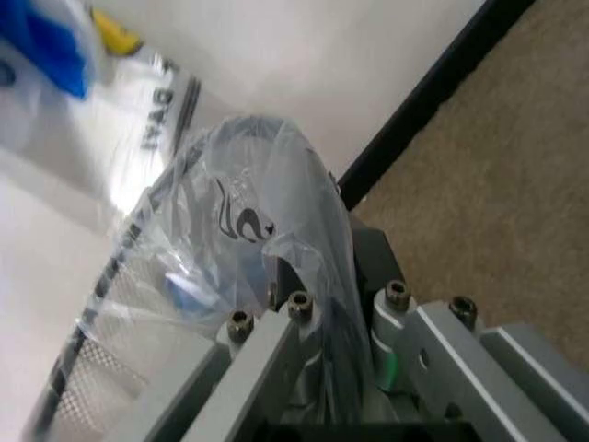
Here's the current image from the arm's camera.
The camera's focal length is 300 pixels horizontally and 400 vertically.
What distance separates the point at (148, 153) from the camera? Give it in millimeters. ~312 millimeters
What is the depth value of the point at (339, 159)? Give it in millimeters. ~455 millimeters
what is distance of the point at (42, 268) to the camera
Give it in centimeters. ~44.5 centimeters
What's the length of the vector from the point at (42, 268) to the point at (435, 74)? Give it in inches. ~23.9 inches
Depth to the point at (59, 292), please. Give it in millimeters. ~473 millimeters
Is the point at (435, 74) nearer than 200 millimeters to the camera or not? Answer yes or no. no
